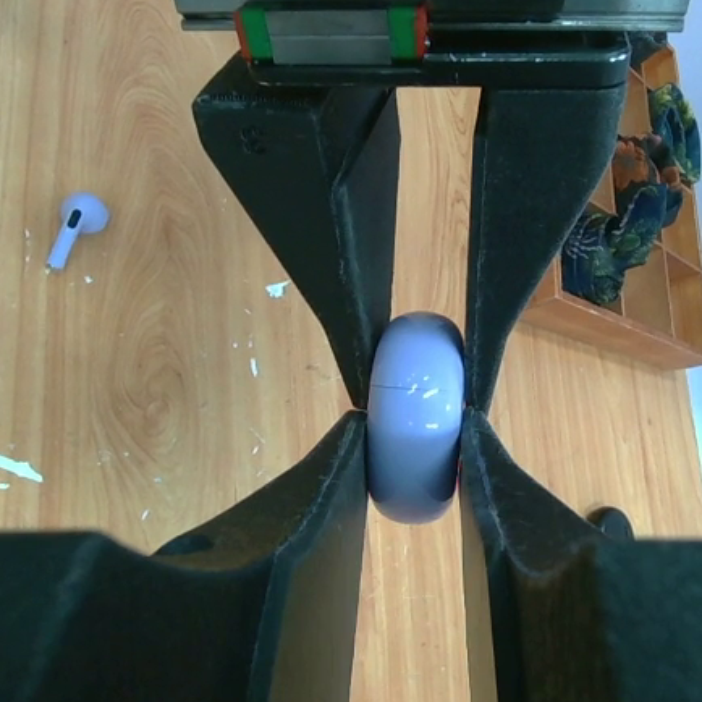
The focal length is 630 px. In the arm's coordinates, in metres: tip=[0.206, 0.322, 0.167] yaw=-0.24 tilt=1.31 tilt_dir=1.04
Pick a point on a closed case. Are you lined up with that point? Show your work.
Closed case: at (414, 421)
Spot straight below the gripper: (144, 473)
Error right in the image: about -0.017 m (measured in the arm's xy plane; from this camera angle, the point appears right of the landing spot)
Error up in the image: about -0.003 m
Image right, in the arm's axes = (cos(yaw), sin(yaw)) = (cos(-0.24), sin(-0.24)) = (0.971, -0.238)
Image up, in the arm's axes = (-sin(yaw), cos(yaw)) = (0.238, 0.971)
Move = error right * image right + error up * image up = -0.017 * (0.971, -0.238) + (-0.003) * (0.238, 0.971) = (-0.017, 0.001) m
New position = tip + move = (0.206, 0.322) + (-0.017, 0.001) = (0.189, 0.323) m
Distance to move = sqrt((-0.017)^2 + 0.001^2) = 0.017 m
Lined up (within 0.02 m)? 0.017 < 0.02, so yes
